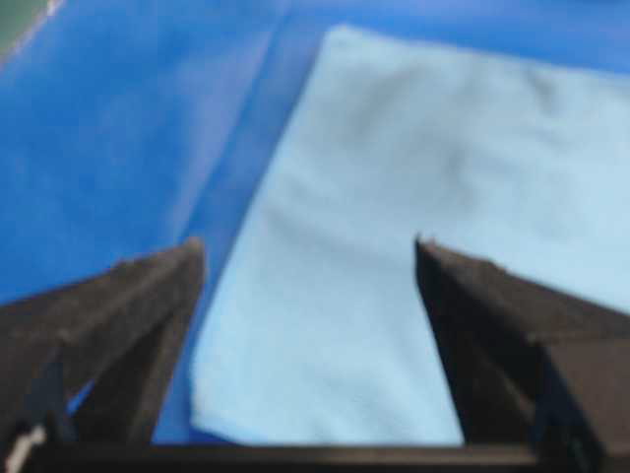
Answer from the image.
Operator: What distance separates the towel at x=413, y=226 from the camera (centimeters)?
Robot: Its depth is about 35.8 cm.
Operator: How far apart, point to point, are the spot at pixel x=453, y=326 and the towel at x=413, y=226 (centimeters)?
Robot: About 22.0 cm.
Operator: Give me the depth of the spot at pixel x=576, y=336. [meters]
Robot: Roughly 0.095 m from the viewpoint.
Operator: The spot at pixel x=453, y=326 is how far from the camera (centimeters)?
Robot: Estimated at 14.1 cm.
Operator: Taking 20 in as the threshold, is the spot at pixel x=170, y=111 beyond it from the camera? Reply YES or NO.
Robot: NO
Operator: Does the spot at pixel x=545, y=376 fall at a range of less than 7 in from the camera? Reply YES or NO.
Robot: YES
